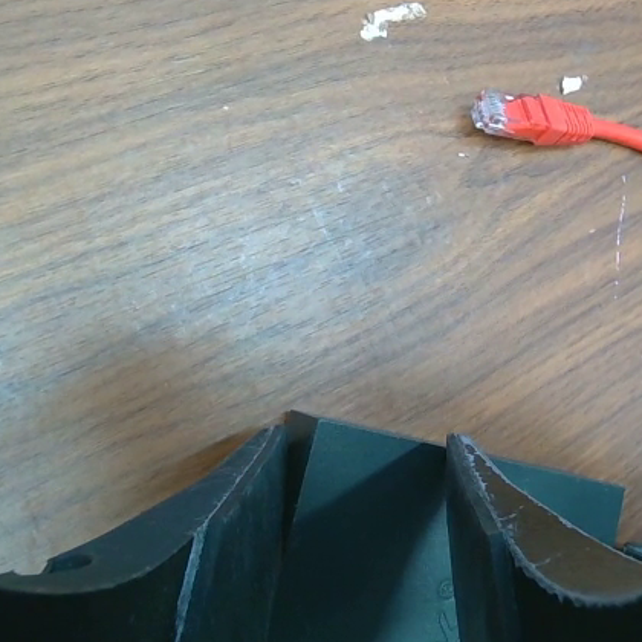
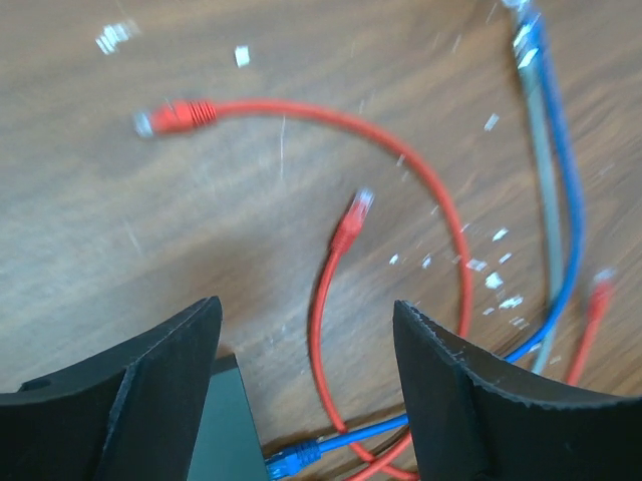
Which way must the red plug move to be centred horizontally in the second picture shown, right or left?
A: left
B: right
B: right
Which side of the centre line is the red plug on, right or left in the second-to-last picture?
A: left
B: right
B: right
